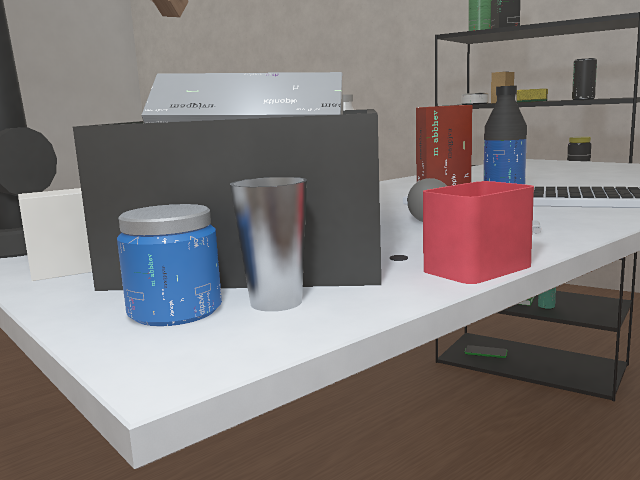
The bin at pixel column 477, row 230 has a width of 11.4 cm.
The jar at pixel column 169, row 264 is roughly 8.1 cm across.
Judging from the image, the cup at pixel column 272, row 239 is about 12.8 cm long.
The estimated width of the cup at pixel column 272, row 239 is 5.6 cm.
The picture puts the bin at pixel column 477, row 230 at a depth of 57.7 cm.
